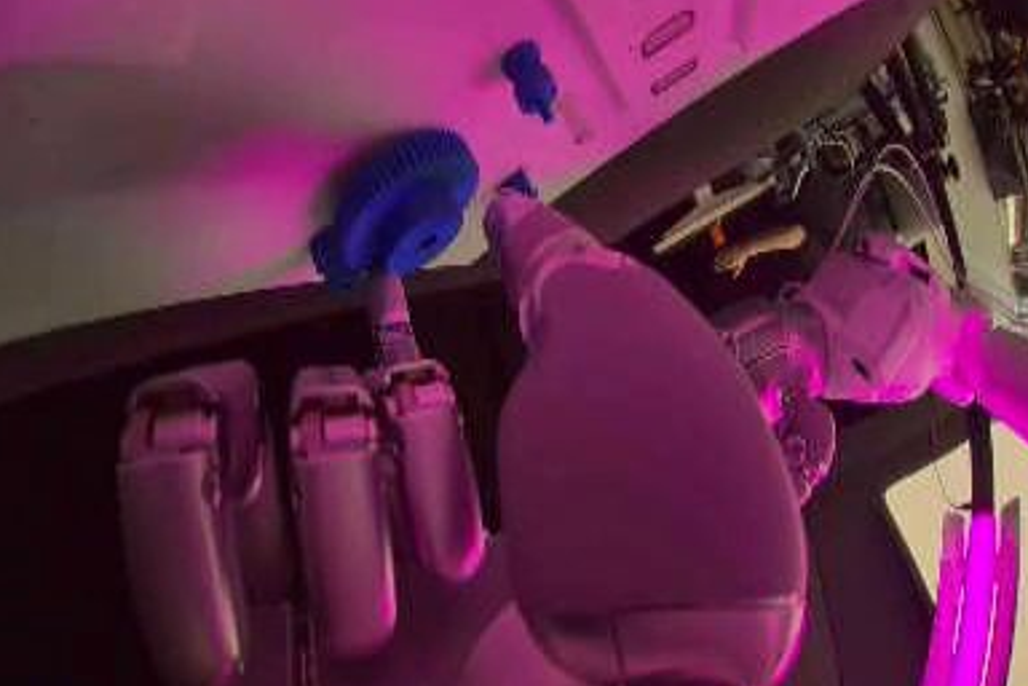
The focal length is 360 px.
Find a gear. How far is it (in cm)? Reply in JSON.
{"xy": [408, 202], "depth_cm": 12.8}
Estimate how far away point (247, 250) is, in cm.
12.2
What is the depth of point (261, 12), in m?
0.05
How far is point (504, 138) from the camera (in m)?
0.15
